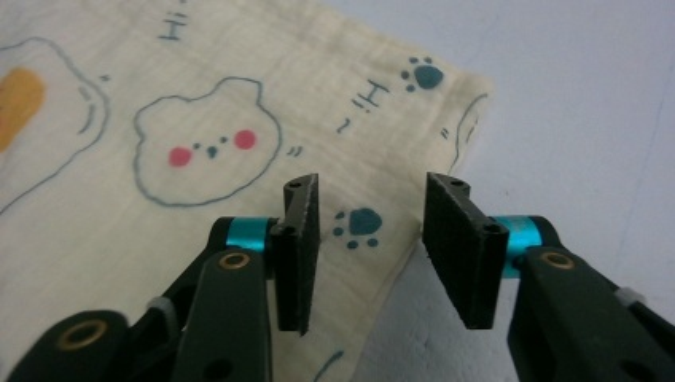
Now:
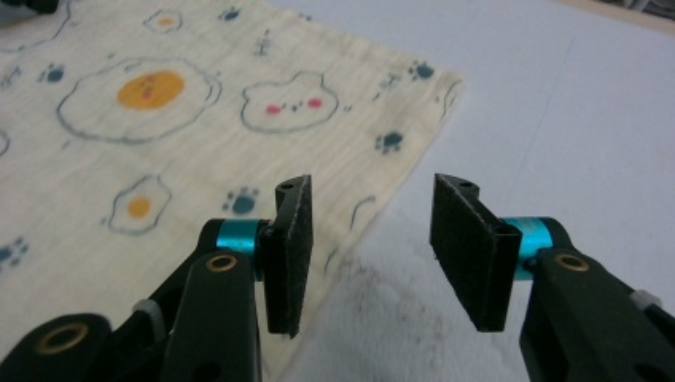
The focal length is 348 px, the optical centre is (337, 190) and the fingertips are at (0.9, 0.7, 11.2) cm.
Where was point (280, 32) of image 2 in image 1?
out of view
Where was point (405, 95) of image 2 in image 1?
[392, 124]
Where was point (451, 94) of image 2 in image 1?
[468, 121]
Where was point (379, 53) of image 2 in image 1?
[357, 38]
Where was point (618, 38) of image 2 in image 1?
out of view
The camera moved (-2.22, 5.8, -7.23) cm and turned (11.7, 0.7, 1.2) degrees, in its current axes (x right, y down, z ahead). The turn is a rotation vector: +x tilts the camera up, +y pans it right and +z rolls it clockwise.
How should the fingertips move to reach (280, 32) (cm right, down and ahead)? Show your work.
Same point in image 1: out of view, so can't triangulate
Depth ≈ 24.3 cm
Right of the camera = (x - centre x) * depth / focal length = (280 - 337) * 24.3 / 348 = -4.0 cm
Down from the camera = (y - centre y) * depth / focal length = (32 - 190) * 24.3 / 348 = -11.0 cm
From the fingertips = (right, down, depth) - fingertips = (-4.0, -11.0, 24.3) - (0.9, 0.7, 11.2) = (-4.9, -11.7, 13.1) cm
Would closing now pinch that exact spot? no
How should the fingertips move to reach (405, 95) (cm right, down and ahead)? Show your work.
Same point in image 1: (392, 124)
Lens distortion: small
With the camera's turn undone = (392, 124) rotated by (-11.7, -0.7, -1.2) degrees = (386, 195)
Parallax in y = 195 - 95 = 100 px
Pixels from centre = 195 - 190 = 5 px
Depth = (focal length * move down - pixels from centre * move ahead) / parallax = (348 * 5.8 - 5 * (-7.23)) / 100 = (2018.4 - (-36.15)) / 100 = 2054.55 / 100 = 20.5 cm
Right of the camera = (x - centre x) * depth / focal length = (405 - 337) * 20.5 / 348 = 4.0 cm
Down from the camera = (y - centre y) * depth / focal length = (95 - 190) * 20.5 / 348 = -5.6 cm
From the fingertips = (right, down, depth) - fingertips = (4.0, -5.6, 20.5) - (0.9, 0.7, 11.2) = (3.1, -6.3, 9.3) cm
Would closing now pinch that exact spot? no
